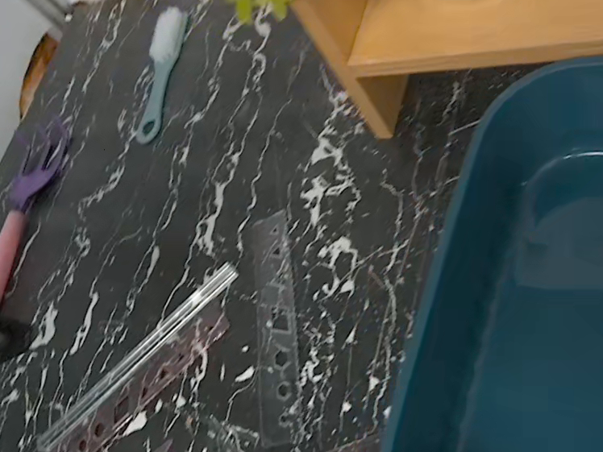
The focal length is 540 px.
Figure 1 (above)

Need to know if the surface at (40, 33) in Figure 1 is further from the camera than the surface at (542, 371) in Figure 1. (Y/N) Y
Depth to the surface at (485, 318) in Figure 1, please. About 29.9 centimetres
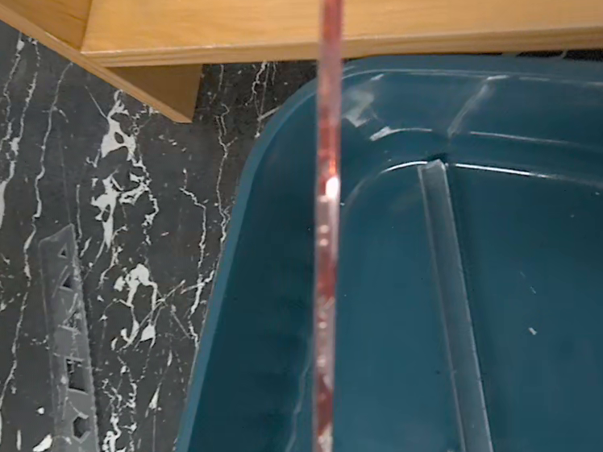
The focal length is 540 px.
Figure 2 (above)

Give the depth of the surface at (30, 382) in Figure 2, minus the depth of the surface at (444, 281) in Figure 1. 6.2 centimetres
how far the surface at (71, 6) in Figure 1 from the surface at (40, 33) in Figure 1 About 6.5 centimetres
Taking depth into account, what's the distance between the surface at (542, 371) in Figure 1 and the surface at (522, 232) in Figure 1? About 7.6 centimetres
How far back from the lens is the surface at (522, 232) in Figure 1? About 31.2 centimetres
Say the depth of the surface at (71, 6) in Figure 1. About 84.8 centimetres
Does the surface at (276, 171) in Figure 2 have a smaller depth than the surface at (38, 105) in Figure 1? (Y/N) Y
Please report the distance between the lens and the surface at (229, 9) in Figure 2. About 20.6 centimetres
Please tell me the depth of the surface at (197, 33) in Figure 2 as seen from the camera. About 21.1 centimetres
